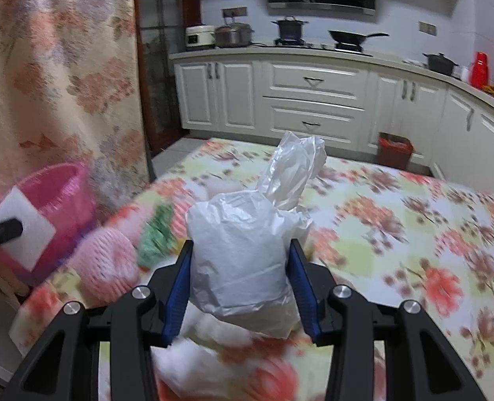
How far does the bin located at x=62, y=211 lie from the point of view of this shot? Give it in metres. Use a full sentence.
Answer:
The estimated depth of the bin located at x=62, y=211 from the camera is 0.280 m.
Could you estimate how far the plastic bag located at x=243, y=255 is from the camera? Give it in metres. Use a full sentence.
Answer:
From the lens, the plastic bag located at x=243, y=255 is about 0.104 m away.
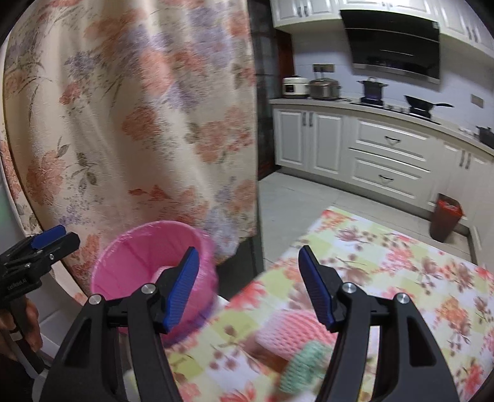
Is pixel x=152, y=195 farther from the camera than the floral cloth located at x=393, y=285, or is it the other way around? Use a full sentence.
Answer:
Between pixel x=152, y=195 and the floral cloth located at x=393, y=285, the more distant from the lens is pixel x=152, y=195.
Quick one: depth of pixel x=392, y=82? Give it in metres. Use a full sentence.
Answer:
Pixel x=392, y=82 has a depth from the camera of 1.188 m.
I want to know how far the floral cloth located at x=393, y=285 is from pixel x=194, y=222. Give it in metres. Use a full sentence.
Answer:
The actual distance between the floral cloth located at x=393, y=285 and pixel x=194, y=222 is close to 0.456 m.
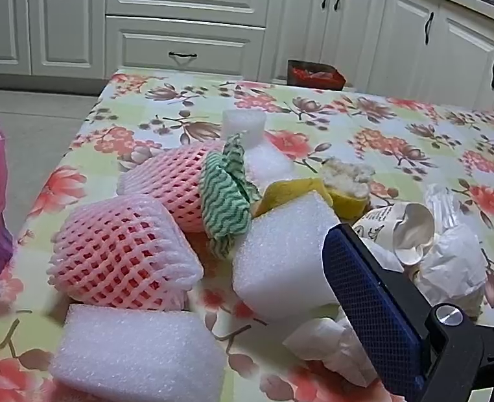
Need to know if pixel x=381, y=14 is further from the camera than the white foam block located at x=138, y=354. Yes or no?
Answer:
Yes.
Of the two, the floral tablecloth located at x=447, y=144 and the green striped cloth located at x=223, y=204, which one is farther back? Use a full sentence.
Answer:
Of the floral tablecloth located at x=447, y=144 and the green striped cloth located at x=223, y=204, the one farther from the camera is the floral tablecloth.
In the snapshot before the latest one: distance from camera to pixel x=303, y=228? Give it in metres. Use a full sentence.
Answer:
The z-distance from the camera to pixel x=303, y=228 is 1.323 m.
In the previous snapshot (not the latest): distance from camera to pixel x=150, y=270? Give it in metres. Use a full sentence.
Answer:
Seen from the camera, pixel x=150, y=270 lies at a depth of 0.420 m.
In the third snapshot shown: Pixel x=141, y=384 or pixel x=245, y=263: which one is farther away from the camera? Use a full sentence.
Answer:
Ranking pixel x=141, y=384 and pixel x=245, y=263 by depth, the farther comes out as pixel x=245, y=263.
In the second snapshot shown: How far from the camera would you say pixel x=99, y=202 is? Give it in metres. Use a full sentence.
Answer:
The distance between the camera and pixel x=99, y=202 comes out to 0.322 m.
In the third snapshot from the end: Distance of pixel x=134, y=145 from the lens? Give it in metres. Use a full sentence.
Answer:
The photo places pixel x=134, y=145 at a depth of 0.684 m.
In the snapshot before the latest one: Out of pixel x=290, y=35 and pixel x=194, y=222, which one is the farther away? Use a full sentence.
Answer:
Of pixel x=290, y=35 and pixel x=194, y=222, the camera is farther from pixel x=290, y=35.
